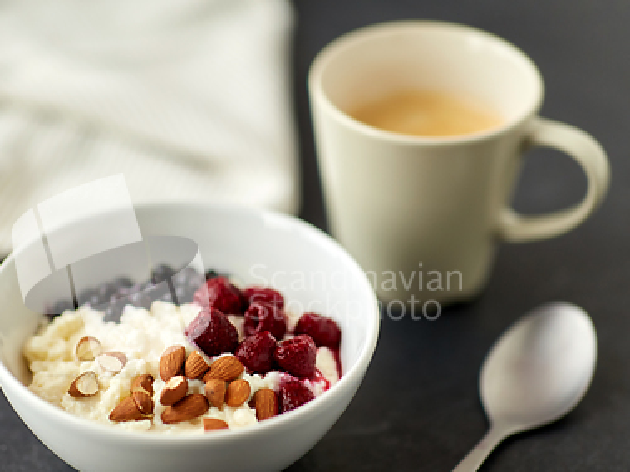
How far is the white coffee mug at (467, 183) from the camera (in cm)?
78.5
